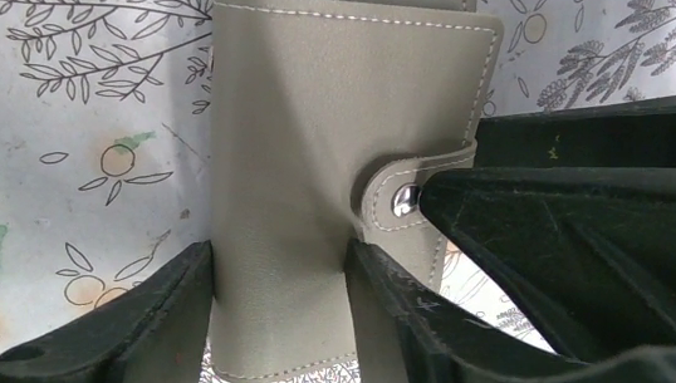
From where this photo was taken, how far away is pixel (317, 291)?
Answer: ~0.153 m
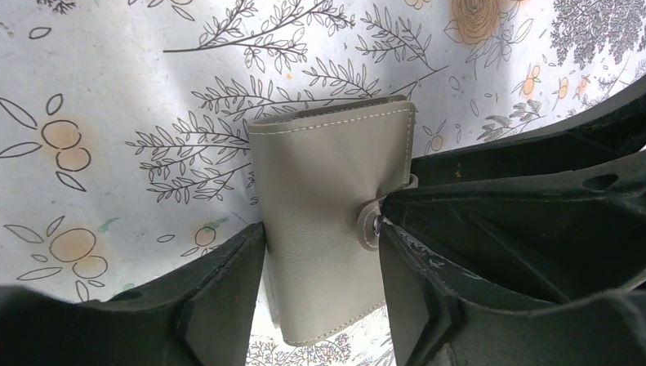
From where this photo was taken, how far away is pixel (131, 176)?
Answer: ~0.121 m
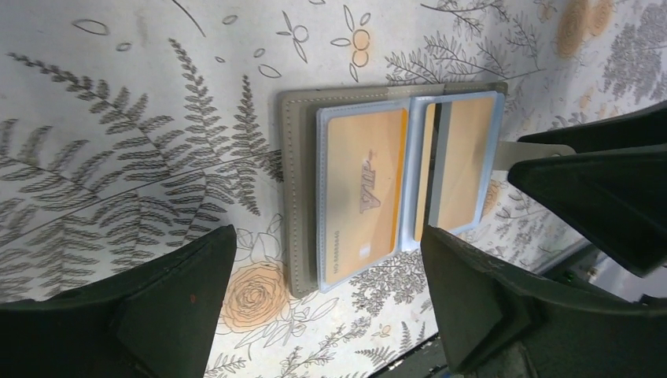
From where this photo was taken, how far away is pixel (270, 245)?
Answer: ~0.167 m
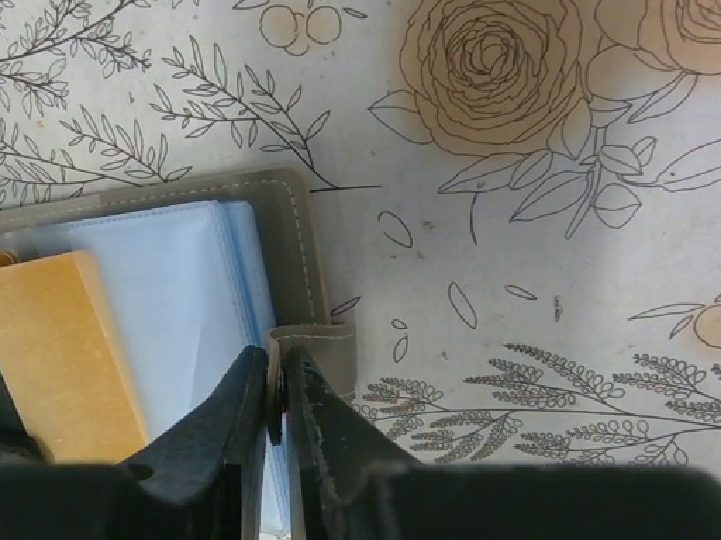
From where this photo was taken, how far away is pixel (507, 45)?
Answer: ~0.134 m
